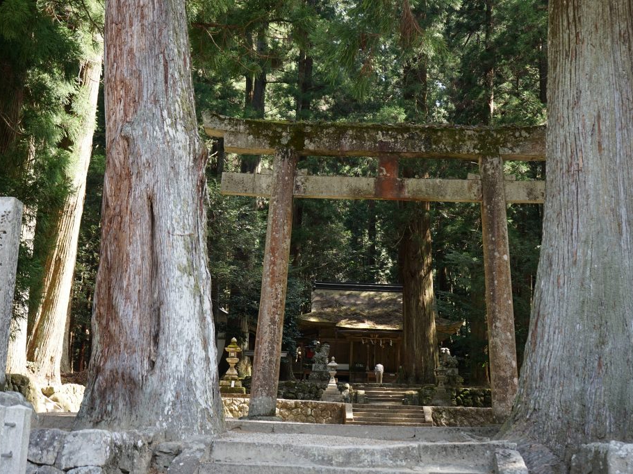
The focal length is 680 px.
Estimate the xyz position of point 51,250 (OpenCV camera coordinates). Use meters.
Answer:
(-4.48, 0.22, 11.47)

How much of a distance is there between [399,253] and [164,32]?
12.4 metres

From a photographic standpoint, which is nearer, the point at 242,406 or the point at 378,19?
the point at 378,19

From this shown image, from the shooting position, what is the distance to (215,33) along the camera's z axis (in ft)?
34.9

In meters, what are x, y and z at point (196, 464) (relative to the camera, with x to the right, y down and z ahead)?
(-0.83, 1.58, 4.68)

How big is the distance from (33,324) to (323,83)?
1321 centimetres

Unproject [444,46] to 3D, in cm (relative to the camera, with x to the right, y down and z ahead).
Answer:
(175, -262, 922)

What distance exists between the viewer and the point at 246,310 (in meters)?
19.1

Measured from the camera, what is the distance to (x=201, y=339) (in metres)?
5.66

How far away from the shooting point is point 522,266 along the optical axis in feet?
54.0

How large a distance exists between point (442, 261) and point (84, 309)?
11.4 meters

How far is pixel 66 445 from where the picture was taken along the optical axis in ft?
14.3

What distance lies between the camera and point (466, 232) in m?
18.7

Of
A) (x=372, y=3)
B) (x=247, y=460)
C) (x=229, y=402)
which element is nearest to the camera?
(x=247, y=460)

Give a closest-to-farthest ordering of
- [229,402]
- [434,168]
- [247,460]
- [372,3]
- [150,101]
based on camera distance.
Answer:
[247,460] → [150,101] → [372,3] → [229,402] → [434,168]

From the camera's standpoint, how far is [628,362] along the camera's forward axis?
5137 millimetres

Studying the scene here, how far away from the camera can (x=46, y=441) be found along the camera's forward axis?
4398 mm

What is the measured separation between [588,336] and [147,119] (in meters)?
4.13

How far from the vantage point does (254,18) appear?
32.7 ft

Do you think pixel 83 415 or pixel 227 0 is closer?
pixel 83 415

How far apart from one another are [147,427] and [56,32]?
569cm

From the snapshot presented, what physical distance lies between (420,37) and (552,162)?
12.0ft

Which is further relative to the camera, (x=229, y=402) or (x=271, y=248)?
(x=229, y=402)
